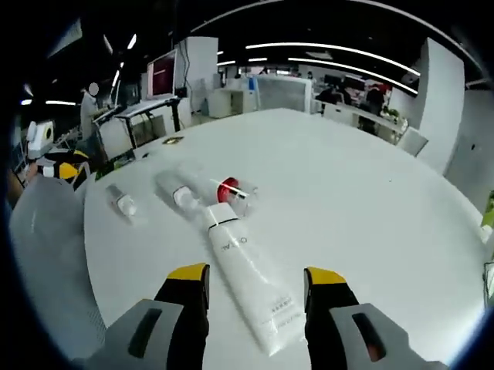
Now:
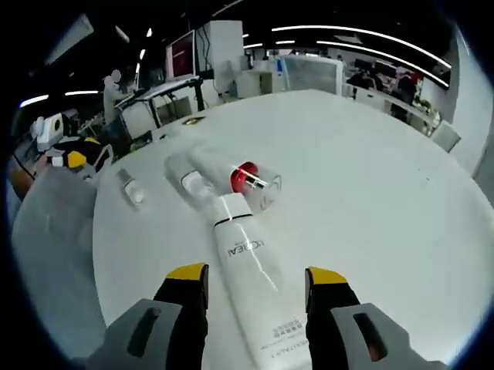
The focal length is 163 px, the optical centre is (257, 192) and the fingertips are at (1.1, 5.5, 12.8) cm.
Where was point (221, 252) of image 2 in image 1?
[217, 252]
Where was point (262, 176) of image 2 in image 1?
[242, 188]
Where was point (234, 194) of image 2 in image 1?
[220, 204]
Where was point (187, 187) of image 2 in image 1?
[178, 201]
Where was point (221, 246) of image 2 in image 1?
[216, 247]
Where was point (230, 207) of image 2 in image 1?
[216, 215]
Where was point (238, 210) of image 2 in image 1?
[226, 216]
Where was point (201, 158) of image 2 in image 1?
[189, 175]
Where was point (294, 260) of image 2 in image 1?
[282, 256]
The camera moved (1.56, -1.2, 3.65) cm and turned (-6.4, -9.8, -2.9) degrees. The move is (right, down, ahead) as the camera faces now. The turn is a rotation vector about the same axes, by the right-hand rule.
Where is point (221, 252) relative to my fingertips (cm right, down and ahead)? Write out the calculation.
In image 1: (217, 252)
Lens distortion: small
Without the rotation = (217, 252) rotated by (6.4, 9.8, 2.9) degrees = (244, 229)
Parallax in x = 244 - 221 = 23 px
Pixels from centre = 244 - 257 = -13 px
Depth = (focal length · move right - pixels from centre · move ahead) / parallax = (163 · 1.56 - (-13) · 3.65) / 23 = (254.28 - (-47.45)) / 23 = 301.73 / 23 = 13.1 cm
Right of the camera ≈ -3.0 cm
Down from the camera ≈ 5.1 cm
From the fingertips = (right, down, depth) - fingertips = (-3.0, 5.1, 13.1) - (1.1, 5.5, 12.8) = (-4.1, -0.4, 0.3) cm
Between the fingers? maybe
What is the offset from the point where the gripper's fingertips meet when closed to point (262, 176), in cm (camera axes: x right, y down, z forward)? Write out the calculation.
In image 1: (242, 188)
Lens distortion: too large to triangulate
Depth ≈ 18.4 cm
Right of the camera = (x - centre x) · depth / focal length = (262 - 257) · 18.4 / 163 = 0.6 cm
Down from the camera = (y - centre y) · depth / focal length = (176 - 192) · 18.4 / 163 = -1.8 cm
From the fingertips = (right, down, depth) - fingertips = (0.6, -1.8, 18.4) - (1.1, 5.5, 12.8) = (-0.5, -7.3, 5.6) cm
Between the fingers? no
